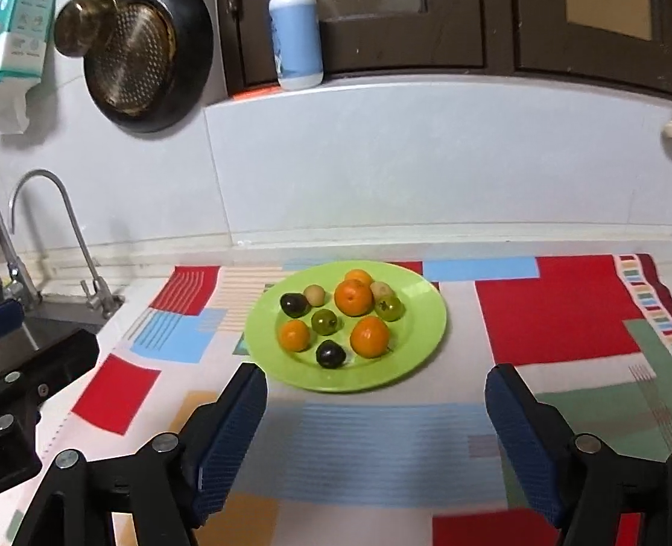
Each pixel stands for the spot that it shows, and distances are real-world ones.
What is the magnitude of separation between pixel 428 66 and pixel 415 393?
386mm

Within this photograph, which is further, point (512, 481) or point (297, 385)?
point (297, 385)

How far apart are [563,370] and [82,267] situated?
77.0 centimetres

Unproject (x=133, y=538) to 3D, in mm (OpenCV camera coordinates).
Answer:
(-163, 201, 199)

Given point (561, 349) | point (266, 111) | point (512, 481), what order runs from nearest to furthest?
point (512, 481) → point (561, 349) → point (266, 111)

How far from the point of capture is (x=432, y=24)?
1.248 feet

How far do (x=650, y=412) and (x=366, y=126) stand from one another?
42.1cm

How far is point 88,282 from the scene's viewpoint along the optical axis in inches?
23.20

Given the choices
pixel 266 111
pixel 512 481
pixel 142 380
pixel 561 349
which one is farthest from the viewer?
pixel 266 111

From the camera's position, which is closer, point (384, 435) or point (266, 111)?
point (384, 435)

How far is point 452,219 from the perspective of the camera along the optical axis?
1.469 feet

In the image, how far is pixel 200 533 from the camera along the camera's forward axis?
0.684 feet

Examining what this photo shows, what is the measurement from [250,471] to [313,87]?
1.317 feet

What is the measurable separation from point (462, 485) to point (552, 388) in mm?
126

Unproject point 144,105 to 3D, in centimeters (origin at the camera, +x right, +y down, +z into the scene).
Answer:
(-24.8, -20.7, 39.3)

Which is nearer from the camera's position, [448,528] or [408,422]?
[448,528]

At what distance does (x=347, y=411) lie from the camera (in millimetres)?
300

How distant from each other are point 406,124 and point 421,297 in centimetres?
19.7

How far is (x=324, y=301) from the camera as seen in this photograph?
43.3 cm

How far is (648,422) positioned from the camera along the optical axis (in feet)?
0.70

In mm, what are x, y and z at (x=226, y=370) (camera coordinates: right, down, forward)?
(-113, 99, 361)

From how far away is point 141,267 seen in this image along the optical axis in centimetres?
56.2

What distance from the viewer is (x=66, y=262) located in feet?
1.99
